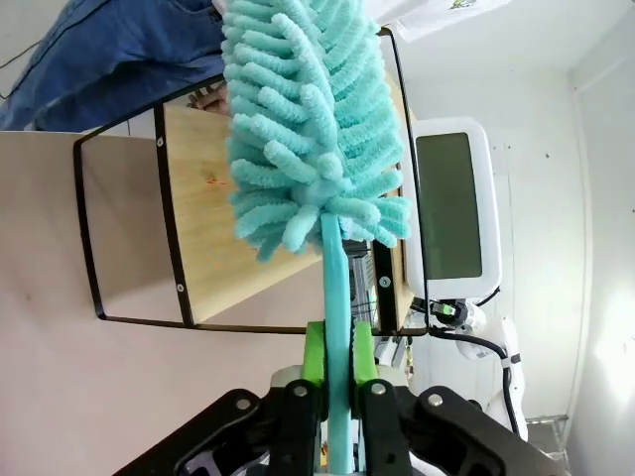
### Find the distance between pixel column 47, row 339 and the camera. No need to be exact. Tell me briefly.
The depth of pixel column 47, row 339 is 295 millimetres.

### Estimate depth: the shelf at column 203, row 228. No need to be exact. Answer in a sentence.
Relative to the camera, the shelf at column 203, row 228 sits at a depth of 326 millimetres.

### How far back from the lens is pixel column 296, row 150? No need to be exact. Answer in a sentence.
The distance between the lens and pixel column 296, row 150 is 126 millimetres.

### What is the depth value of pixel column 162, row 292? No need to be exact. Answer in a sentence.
From where the picture was taken, pixel column 162, row 292 is about 469 millimetres away.

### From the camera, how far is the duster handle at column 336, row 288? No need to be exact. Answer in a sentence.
The range from the camera to the duster handle at column 336, row 288 is 134 millimetres.

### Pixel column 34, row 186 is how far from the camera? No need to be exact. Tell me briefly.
The scene depth at pixel column 34, row 186 is 292 millimetres.

